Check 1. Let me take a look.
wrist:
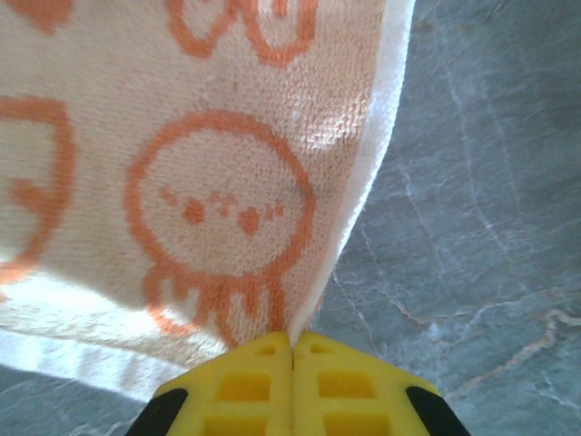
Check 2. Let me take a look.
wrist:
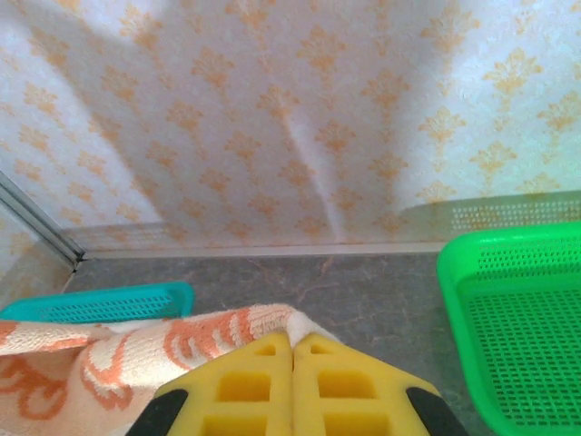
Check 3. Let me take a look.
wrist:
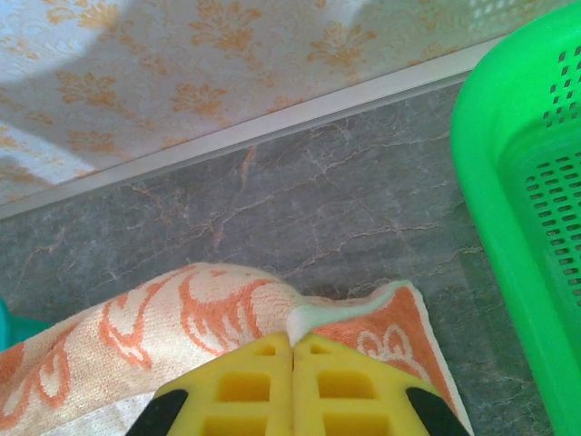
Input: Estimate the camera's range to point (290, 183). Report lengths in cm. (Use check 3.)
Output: 32.4cm
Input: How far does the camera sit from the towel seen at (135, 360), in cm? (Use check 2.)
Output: 13.0cm
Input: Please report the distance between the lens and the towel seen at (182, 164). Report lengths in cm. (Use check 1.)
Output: 9.2cm
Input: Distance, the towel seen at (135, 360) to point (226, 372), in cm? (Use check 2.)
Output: 7.8cm
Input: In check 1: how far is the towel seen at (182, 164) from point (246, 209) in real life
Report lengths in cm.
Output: 2.0cm
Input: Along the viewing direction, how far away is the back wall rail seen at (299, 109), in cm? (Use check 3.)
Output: 34.6cm
